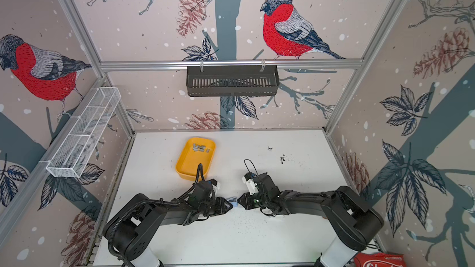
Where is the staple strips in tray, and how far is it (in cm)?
(196, 147), 114.7 cm
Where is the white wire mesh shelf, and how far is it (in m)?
(83, 130), 0.801 m
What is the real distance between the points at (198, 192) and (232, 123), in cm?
62.1
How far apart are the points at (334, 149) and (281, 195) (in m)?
0.68
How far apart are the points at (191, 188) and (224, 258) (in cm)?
30.8
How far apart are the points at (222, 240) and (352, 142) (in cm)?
85.1
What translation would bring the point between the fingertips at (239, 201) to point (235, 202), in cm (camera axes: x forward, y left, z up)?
-0.8, 1.6, -0.4
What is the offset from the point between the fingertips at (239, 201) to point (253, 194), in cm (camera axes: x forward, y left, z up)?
-8.0, -4.9, 4.9
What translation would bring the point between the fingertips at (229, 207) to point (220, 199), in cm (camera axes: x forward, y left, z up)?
-8.6, 4.0, 5.5
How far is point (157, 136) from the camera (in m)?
1.22
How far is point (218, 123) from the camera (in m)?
1.25
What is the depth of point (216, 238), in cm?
84.6
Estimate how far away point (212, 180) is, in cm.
87.8
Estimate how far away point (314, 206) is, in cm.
55.1
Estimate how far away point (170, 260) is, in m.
0.80
